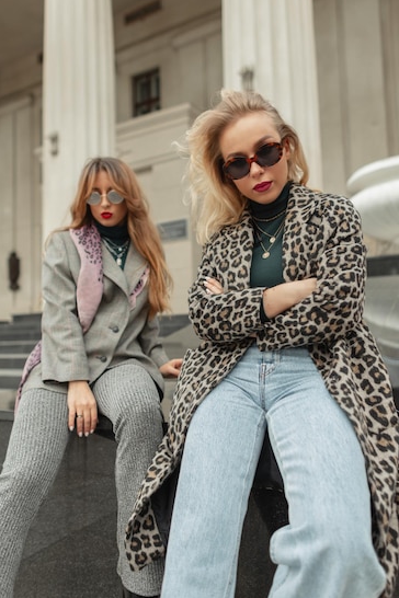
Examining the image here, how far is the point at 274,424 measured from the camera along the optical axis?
1.34 m

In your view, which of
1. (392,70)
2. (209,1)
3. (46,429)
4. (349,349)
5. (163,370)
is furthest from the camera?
(209,1)

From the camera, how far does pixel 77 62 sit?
8496 millimetres

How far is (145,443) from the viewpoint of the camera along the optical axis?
1663 mm

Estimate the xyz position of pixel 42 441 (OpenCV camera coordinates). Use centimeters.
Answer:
(-52, 47, 171)

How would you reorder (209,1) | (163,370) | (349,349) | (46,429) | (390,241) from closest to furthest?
(349,349)
(46,429)
(163,370)
(390,241)
(209,1)

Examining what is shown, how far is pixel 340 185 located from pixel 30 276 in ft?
33.2

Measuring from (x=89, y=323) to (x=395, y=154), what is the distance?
1063 cm

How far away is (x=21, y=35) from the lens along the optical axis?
636 inches

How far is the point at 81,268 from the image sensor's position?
2.02 metres

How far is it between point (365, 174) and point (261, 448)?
5.94m

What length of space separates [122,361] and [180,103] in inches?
516

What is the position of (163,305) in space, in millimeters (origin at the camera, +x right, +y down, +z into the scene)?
(-150, 25, 2186)

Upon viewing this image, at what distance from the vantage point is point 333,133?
1151cm

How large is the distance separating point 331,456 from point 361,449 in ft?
0.31

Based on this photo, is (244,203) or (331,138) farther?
(331,138)

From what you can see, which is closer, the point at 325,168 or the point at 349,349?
the point at 349,349

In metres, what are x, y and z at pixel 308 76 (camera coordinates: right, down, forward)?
(1.48, -3.03, 7.01)

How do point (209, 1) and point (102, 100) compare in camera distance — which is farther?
point (209, 1)

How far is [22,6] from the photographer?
14.9 m

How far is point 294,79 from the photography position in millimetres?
6824

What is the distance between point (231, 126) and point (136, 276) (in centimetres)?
74

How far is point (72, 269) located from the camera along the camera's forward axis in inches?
80.5
